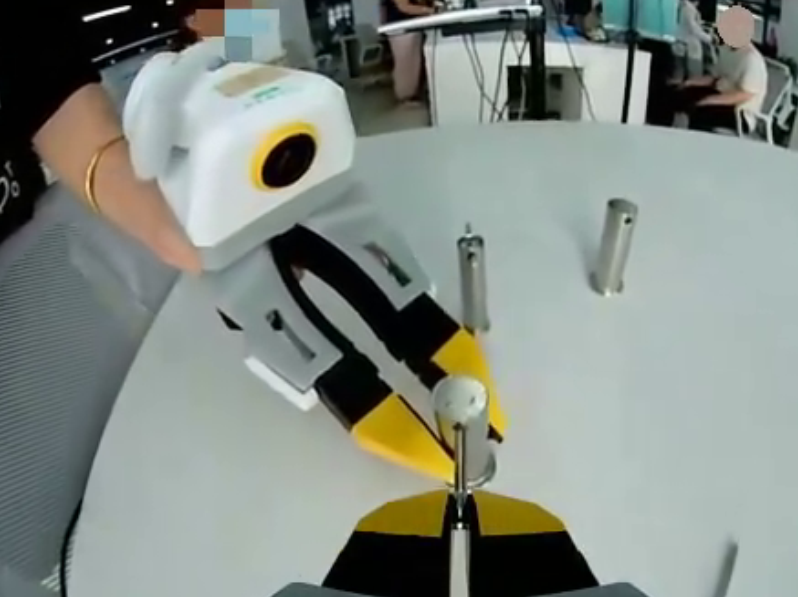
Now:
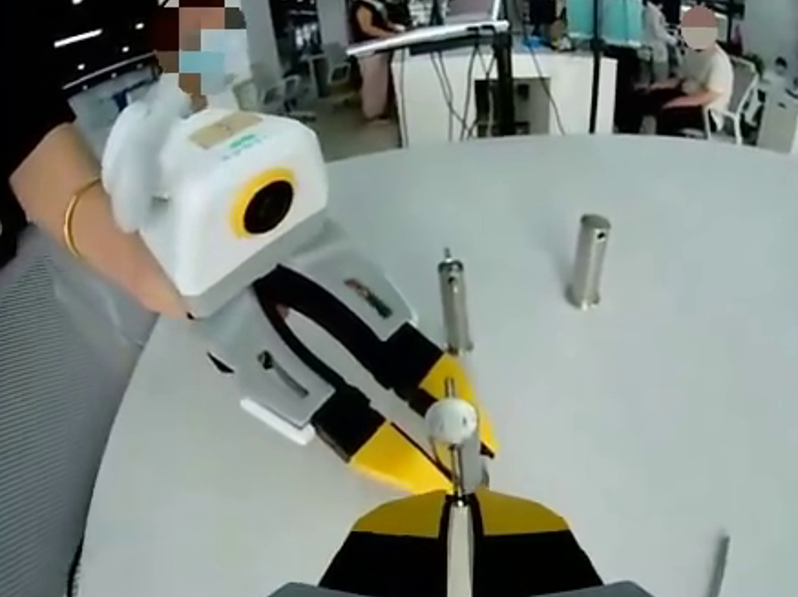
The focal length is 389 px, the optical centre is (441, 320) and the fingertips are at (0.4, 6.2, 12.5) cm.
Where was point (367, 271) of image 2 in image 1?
[388, 238]
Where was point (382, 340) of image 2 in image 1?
[397, 309]
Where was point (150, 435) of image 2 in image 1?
[158, 404]
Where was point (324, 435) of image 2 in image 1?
[326, 400]
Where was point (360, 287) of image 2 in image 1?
[379, 253]
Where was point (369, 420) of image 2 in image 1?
[376, 390]
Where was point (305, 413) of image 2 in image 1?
[310, 377]
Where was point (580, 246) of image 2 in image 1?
[606, 231]
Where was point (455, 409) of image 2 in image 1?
[464, 386]
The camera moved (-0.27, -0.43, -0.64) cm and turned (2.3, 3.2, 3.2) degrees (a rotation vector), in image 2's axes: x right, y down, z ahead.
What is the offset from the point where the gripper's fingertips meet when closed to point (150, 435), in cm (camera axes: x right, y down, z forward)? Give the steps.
Same point in image 1: (158, 404)
Lens distortion: too large to triangulate
Depth by eye ≈ 20.7 cm
Right of the camera ≈ -20.4 cm
Down from the camera ≈ 8.1 cm
Offset = (right, down, depth) - fingertips = (-20.4, 8.1, 20.7) - (0.4, 6.2, 12.5) = (-20.8, 1.9, 8.2) cm
If I closed now, would that point be between the fingertips? no
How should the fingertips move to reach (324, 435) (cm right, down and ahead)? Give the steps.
Same point in image 1: (326, 400)
Lens distortion: too large to triangulate
Depth by eye ≈ 14.0 cm
Right of the camera ≈ -4.5 cm
Down from the camera ≈ 4.4 cm
Offset = (right, down, depth) - fingertips = (-4.5, 4.4, 14.0) - (0.4, 6.2, 12.5) = (-4.9, -1.8, 1.5) cm
If I closed now, would that point be between the fingertips? maybe
